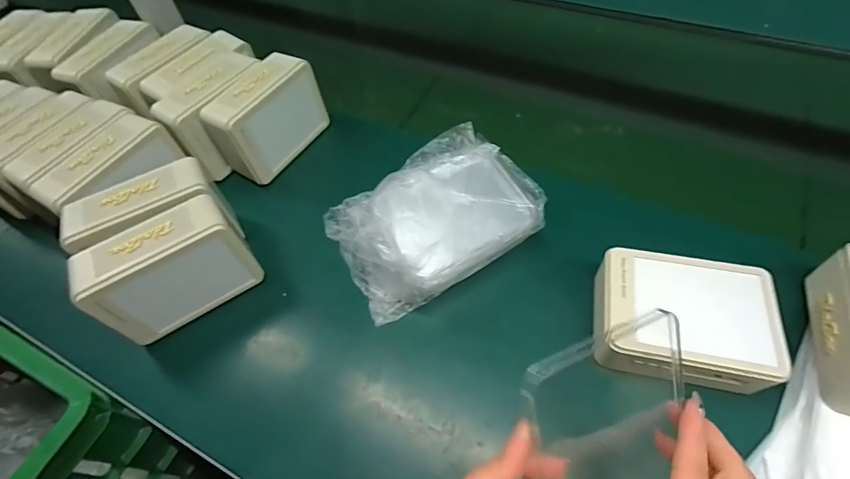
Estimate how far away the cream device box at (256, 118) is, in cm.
54.3
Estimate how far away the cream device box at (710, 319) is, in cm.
39.2
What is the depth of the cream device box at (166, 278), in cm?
43.5
